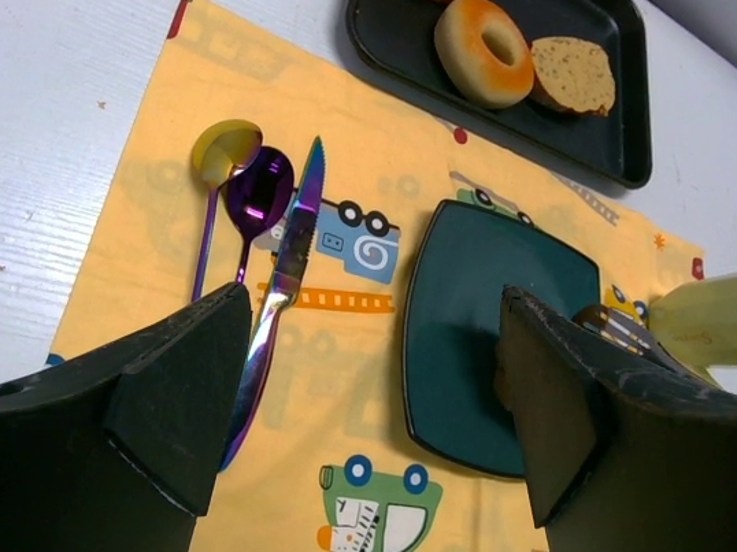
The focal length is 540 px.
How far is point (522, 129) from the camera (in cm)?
47.6
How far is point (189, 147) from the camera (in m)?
0.33
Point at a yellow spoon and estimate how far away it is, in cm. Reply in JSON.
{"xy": [228, 145], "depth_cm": 32.5}
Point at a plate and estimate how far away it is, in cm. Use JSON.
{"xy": [477, 251], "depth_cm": 39.7}
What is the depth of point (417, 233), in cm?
39.5
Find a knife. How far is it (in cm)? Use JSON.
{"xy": [291, 262], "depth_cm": 33.9}
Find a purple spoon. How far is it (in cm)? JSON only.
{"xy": [260, 189], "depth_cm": 32.4}
